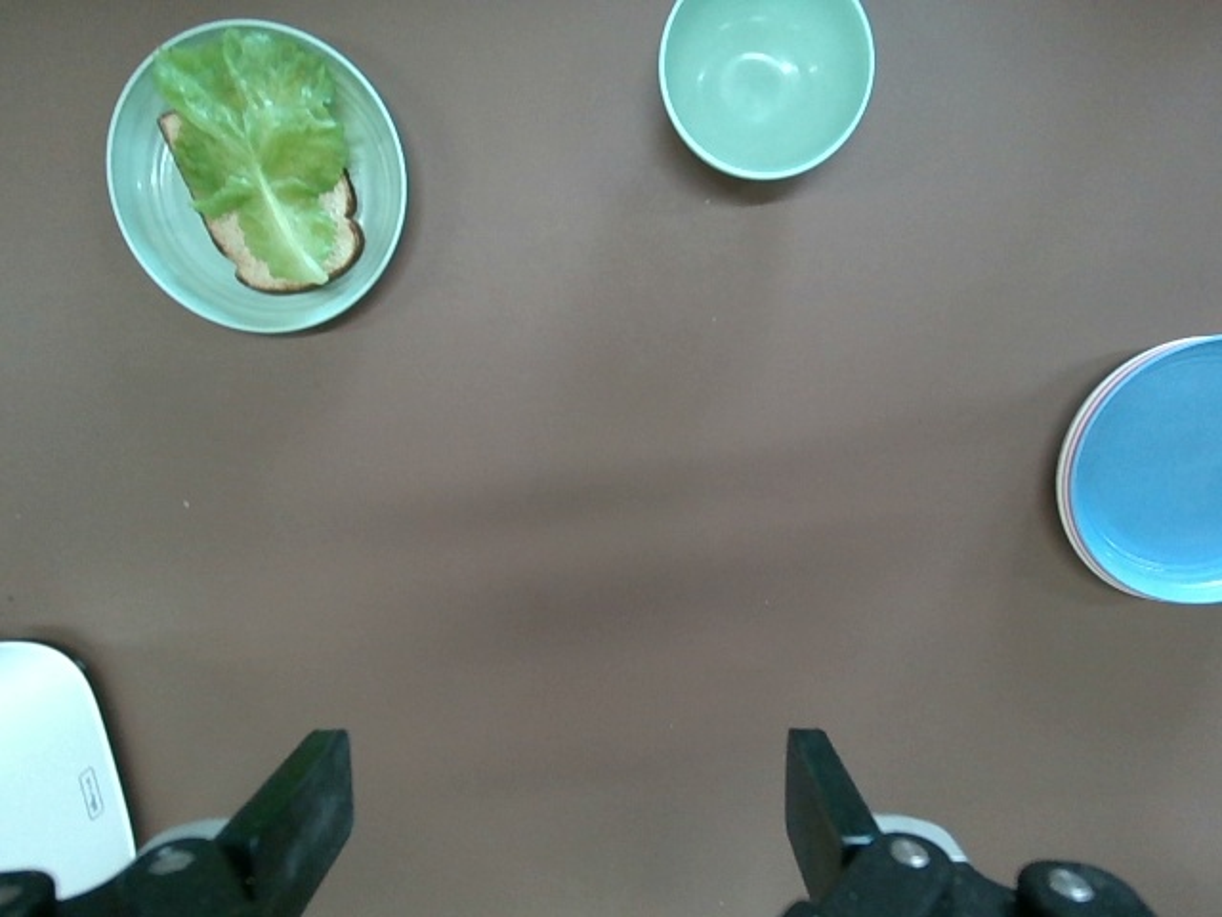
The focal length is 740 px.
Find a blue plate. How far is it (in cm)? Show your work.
Pixel: (1142, 472)
Edge pixels: (1143, 365), (1143, 595)
Size in the image = 595 - 365 = 230 px
True size ≈ 17.0 cm
Distance = focal length · true size / size in the image = 740 · 17.0 / 230 = 54.7 cm
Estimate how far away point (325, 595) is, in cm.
57.0
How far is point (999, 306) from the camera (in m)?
0.54
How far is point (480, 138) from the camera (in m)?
0.51
